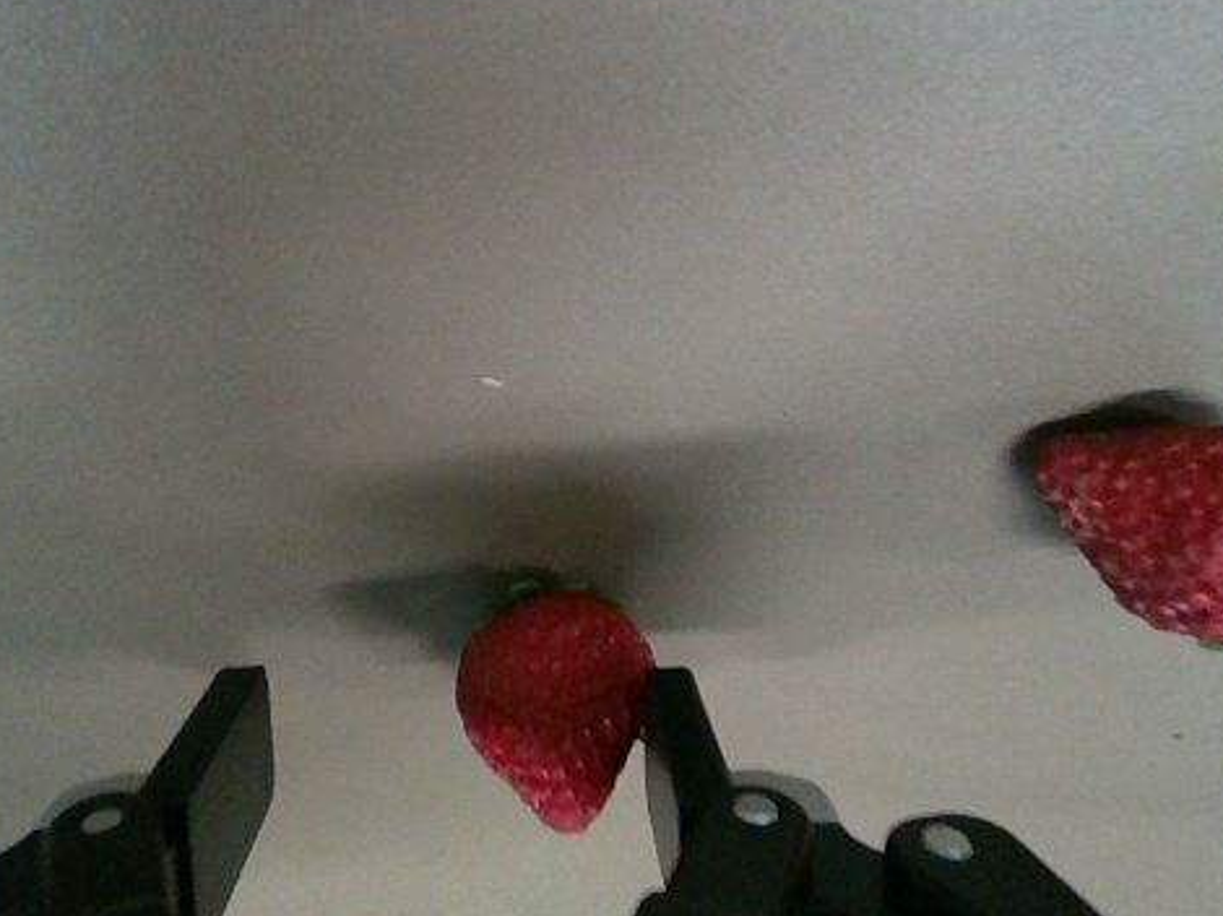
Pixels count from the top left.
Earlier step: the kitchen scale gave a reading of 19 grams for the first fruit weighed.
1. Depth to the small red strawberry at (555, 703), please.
14.6 centimeters.
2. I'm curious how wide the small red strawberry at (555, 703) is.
3.1 centimeters.
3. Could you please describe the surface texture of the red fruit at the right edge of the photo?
Bumpy and dotted with seeds
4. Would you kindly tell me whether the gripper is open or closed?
Open
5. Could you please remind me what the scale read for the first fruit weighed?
19 grams
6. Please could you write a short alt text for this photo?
A robot gripper's black fingers reach around a strawberry on a plain pale surface, with another strawberry at the right edge.
